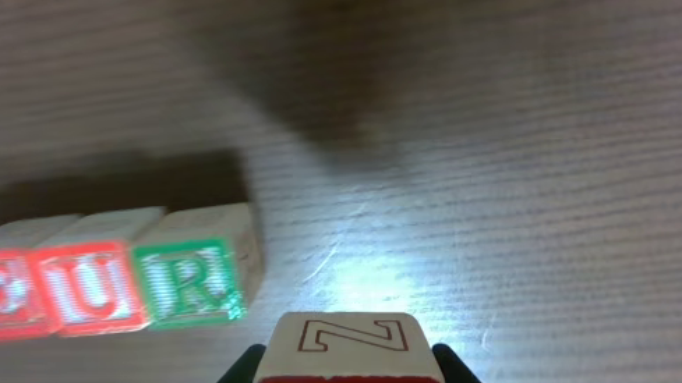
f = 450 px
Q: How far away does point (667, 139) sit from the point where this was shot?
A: Close to 14 centimeters.
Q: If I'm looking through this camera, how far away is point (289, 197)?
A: Approximately 15 centimeters.
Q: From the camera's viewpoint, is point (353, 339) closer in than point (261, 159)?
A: Yes.
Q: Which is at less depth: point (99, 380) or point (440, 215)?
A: The closer one is point (440, 215).
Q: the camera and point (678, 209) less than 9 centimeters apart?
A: No.
